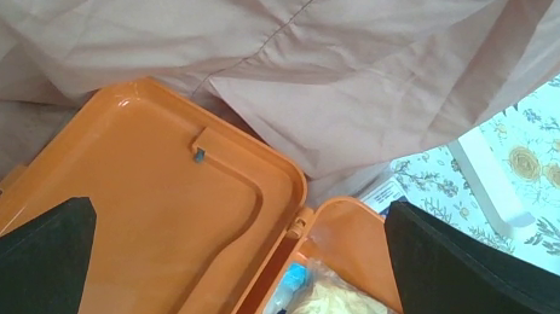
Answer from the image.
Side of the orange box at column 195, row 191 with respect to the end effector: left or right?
left
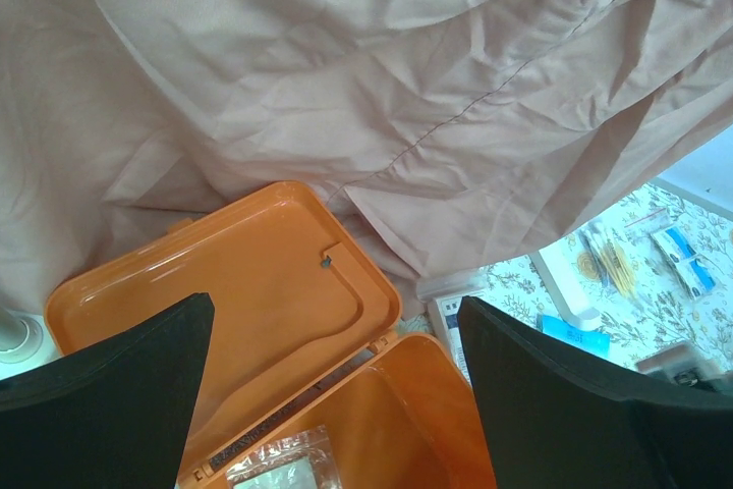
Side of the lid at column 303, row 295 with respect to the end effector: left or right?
left
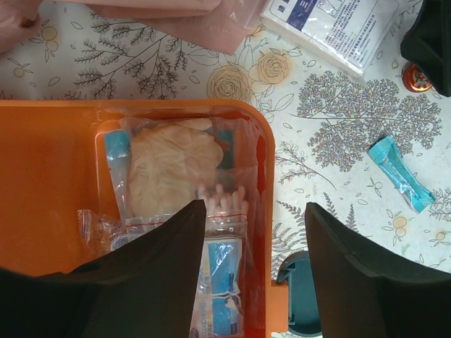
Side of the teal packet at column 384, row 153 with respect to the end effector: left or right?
right
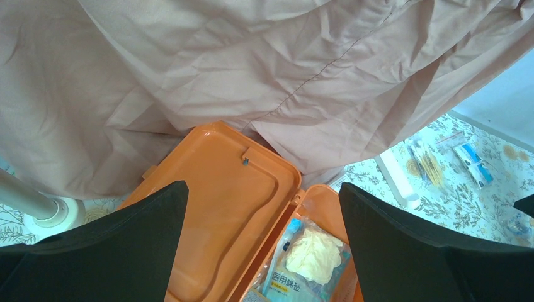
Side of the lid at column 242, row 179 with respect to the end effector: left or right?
left
